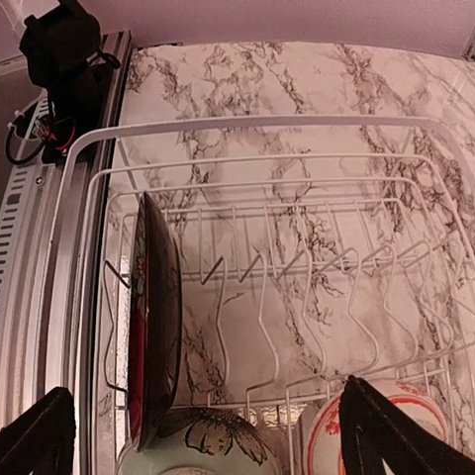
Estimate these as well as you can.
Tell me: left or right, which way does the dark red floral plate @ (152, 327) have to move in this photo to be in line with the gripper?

right

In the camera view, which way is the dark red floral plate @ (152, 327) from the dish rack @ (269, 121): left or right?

left

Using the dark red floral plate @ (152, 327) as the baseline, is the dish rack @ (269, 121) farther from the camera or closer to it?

farther

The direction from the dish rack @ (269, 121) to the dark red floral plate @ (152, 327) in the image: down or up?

down

